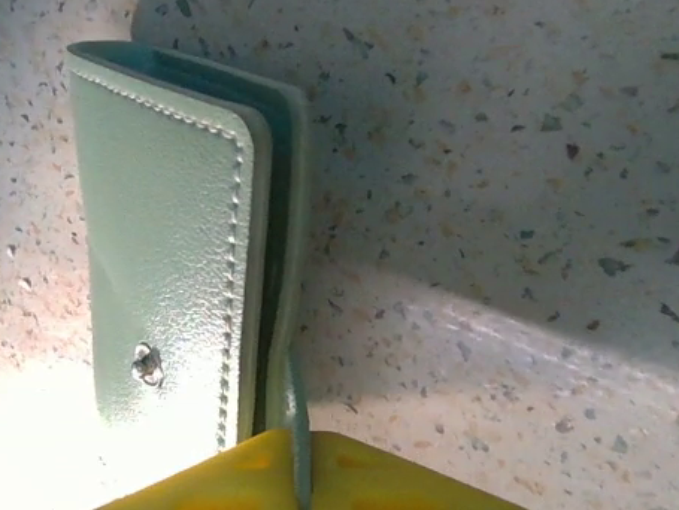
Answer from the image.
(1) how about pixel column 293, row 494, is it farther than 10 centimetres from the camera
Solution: No
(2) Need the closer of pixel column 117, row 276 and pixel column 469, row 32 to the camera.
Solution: Pixel column 469, row 32
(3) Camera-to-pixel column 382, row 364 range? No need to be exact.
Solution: 13 centimetres
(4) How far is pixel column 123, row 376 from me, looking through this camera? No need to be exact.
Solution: 13 centimetres
